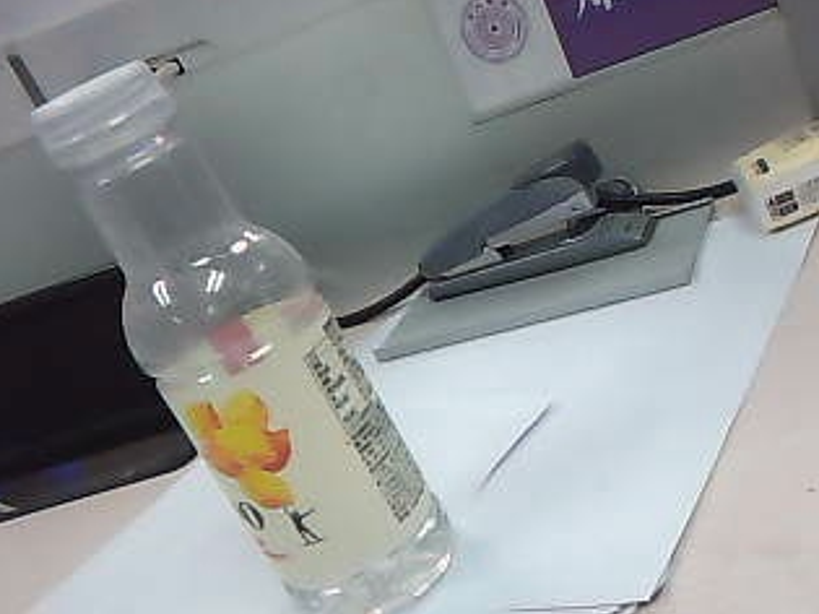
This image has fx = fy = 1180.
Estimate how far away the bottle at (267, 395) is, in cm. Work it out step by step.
Actual span ≈ 20.1 cm
Edges: (91, 82), (389, 612)
Span in the image = sqrt((389 - 91)^2 + (612 - 82)^2) = 608 px
Depth = focal length * actual span / span in the image = 1180 * 20.1 / 608 = 39.0 cm
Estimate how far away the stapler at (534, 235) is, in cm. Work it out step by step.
Actual span ≈ 5.2 cm
Edges: (518, 180), (545, 273)
Span in the image = sqrt((545 - 518)^2 + (273 - 180)^2) = 97 px
Depth = focal length * actual span / span in the image = 1180 * 5.2 / 97 = 63.3 cm
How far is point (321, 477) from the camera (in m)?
0.399
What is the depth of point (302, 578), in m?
0.418
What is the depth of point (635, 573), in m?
0.390
